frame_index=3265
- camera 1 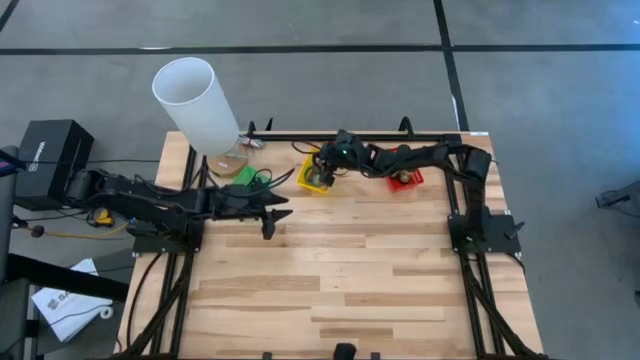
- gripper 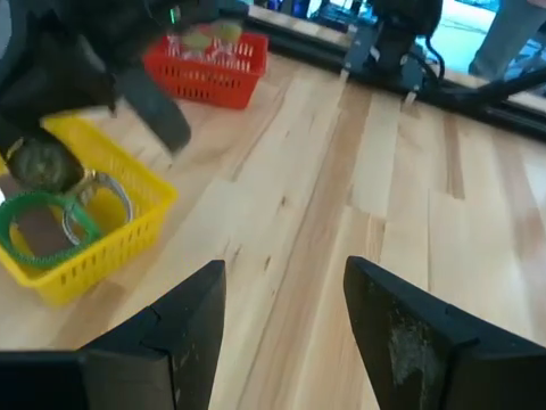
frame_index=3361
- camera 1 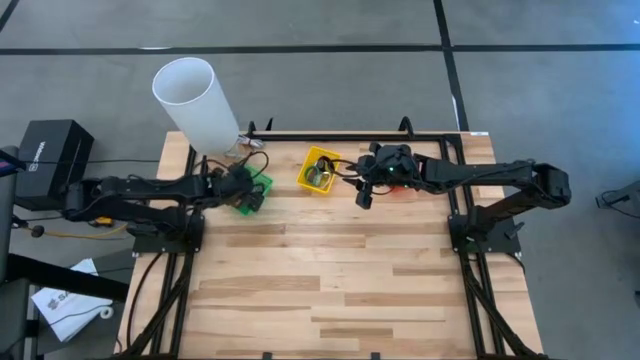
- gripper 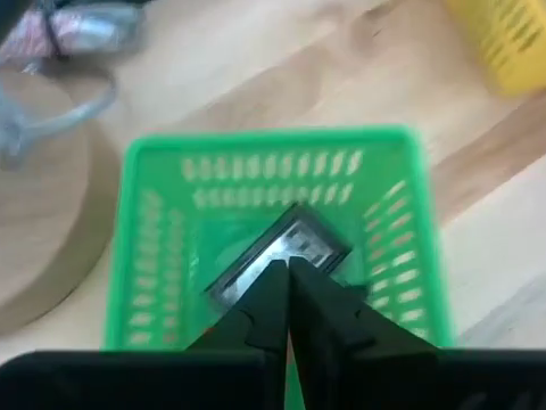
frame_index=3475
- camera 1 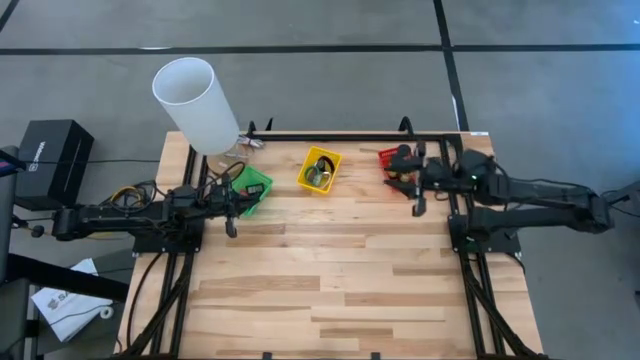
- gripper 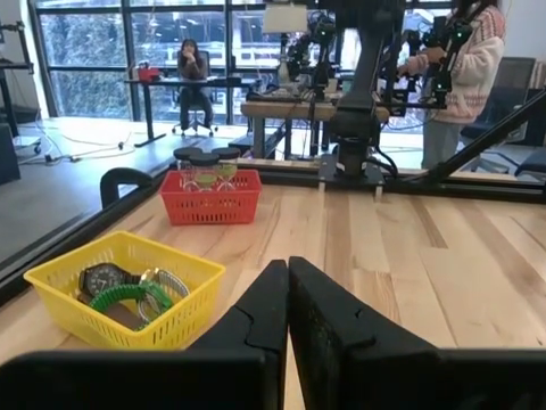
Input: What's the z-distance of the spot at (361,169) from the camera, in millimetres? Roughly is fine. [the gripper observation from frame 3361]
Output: 156
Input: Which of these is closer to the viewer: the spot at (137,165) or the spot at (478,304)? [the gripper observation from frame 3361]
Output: spot at (137,165)
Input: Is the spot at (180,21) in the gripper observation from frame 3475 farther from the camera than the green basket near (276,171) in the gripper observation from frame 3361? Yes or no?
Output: yes
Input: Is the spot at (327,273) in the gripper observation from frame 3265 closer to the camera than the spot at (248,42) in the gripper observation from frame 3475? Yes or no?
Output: yes
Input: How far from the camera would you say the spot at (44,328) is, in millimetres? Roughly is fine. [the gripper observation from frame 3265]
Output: 233
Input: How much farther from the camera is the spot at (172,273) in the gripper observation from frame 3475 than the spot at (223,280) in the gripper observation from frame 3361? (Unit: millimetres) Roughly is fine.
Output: 203
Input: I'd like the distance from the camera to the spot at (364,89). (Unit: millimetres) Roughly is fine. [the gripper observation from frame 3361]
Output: 218
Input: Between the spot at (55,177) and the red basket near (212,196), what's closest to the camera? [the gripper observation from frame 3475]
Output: red basket near (212,196)
